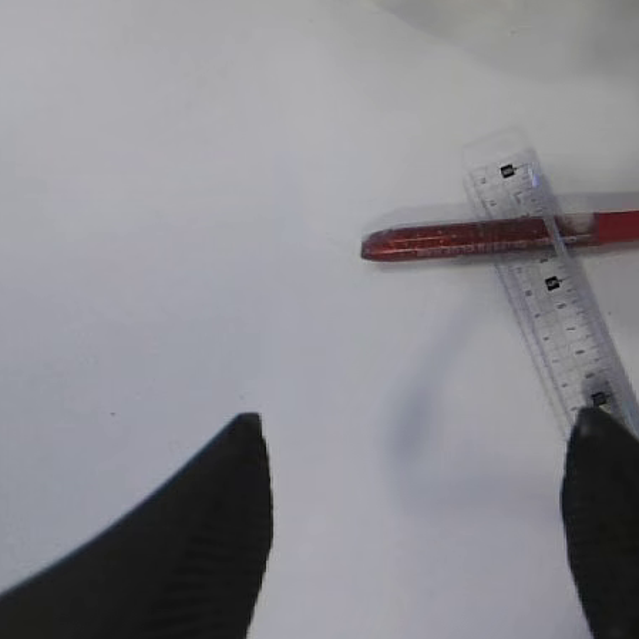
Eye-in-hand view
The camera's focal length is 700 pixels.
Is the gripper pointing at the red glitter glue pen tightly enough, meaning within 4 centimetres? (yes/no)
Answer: No.
